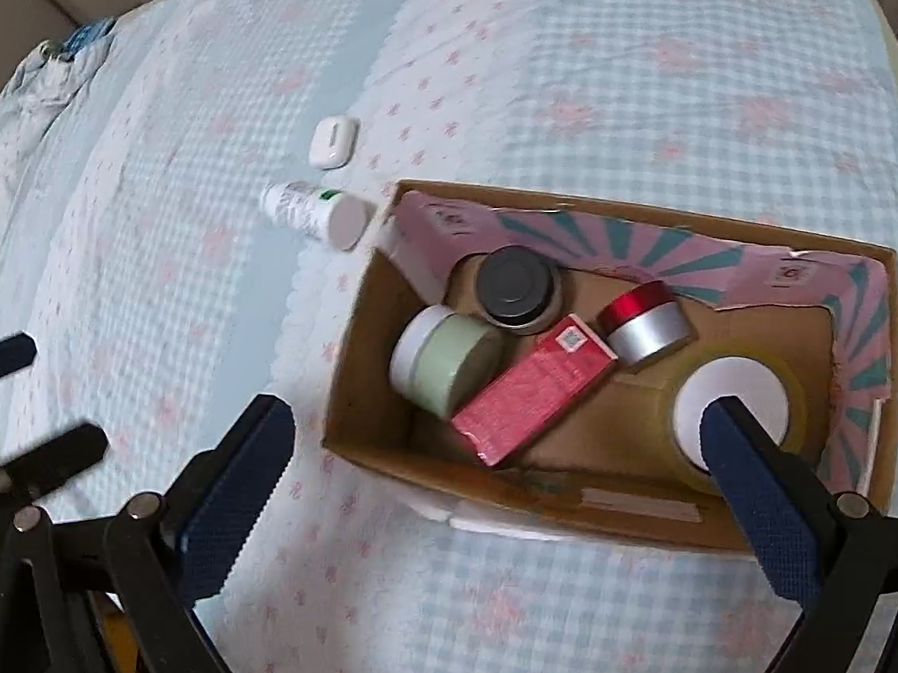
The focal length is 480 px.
### In the image, which direction should the tape roll be nudged to increase its distance from the black-lidded jar at x=517, y=281, right or left?
right

### Suppose a tracker confused the two and placed the tape roll at the black-lidded jar at x=517, y=281's location. In the image, is its error toward the left or right?
left

### If the picture were rotated 270 degrees clockwise, would the red-and-silver jar at x=646, y=324 appear below or above the white bottle at x=317, y=214?
above

### So that the arms' paths don't cross, which object should the right-hand arm in the image handle, the red-and-silver jar at x=646, y=324 or the white bottle at x=317, y=214?
the red-and-silver jar

